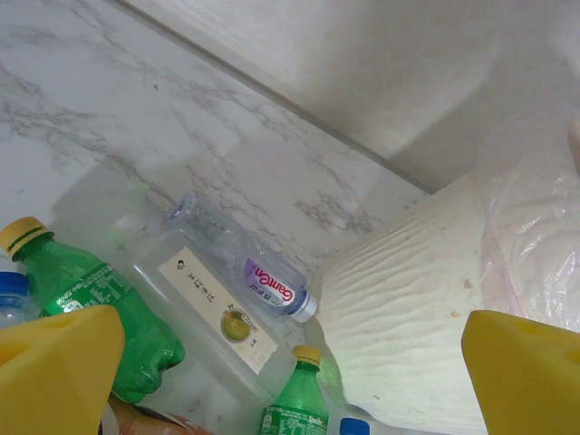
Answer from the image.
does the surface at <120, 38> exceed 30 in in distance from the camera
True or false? false
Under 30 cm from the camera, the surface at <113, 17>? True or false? false
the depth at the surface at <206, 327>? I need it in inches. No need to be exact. approximately 12 in
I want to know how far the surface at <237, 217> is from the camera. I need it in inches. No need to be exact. approximately 17 in
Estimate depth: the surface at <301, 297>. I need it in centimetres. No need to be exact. approximately 37 cm
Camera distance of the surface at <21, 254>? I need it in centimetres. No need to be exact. approximately 26 cm
